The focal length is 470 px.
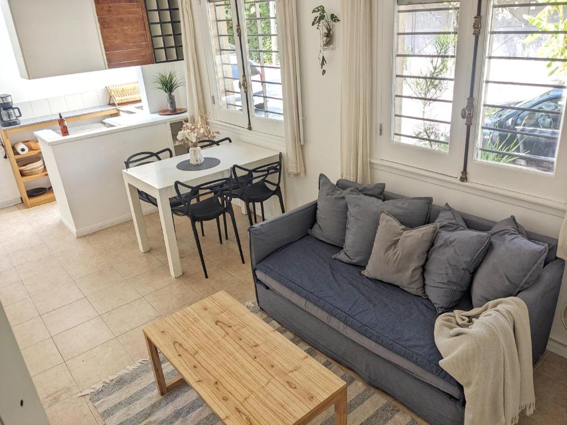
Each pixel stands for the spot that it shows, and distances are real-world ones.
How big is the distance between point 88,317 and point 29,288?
843 millimetres

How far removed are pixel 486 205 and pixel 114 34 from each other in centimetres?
396

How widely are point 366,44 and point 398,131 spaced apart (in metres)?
0.62

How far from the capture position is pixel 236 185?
3.96 meters

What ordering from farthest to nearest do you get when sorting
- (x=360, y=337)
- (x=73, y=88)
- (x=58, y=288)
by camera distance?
(x=73, y=88) > (x=58, y=288) > (x=360, y=337)

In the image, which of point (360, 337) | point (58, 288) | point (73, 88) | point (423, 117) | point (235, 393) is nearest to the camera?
point (235, 393)

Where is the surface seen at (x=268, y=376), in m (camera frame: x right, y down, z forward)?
(-0.07, 0.76, 2.18)

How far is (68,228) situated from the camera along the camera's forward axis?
504 centimetres

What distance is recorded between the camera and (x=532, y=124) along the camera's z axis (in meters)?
2.54

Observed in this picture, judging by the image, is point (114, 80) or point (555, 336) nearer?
point (555, 336)

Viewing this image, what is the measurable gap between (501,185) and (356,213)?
0.87 meters

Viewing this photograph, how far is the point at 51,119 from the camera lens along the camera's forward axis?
566 cm

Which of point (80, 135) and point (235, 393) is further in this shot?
point (80, 135)

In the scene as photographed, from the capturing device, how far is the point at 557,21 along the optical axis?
2.30m

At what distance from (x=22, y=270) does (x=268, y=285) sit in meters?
2.53

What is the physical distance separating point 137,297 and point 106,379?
93cm

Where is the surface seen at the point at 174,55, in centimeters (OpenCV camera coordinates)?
(-126, -180, 539)

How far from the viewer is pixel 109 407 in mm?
2672

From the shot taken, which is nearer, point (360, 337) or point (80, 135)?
point (360, 337)

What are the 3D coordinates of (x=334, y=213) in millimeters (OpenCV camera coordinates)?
(354, 10, 3240)

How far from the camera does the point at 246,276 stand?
389 cm

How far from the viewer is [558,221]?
2.55 m

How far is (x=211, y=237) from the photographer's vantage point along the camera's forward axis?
462 centimetres
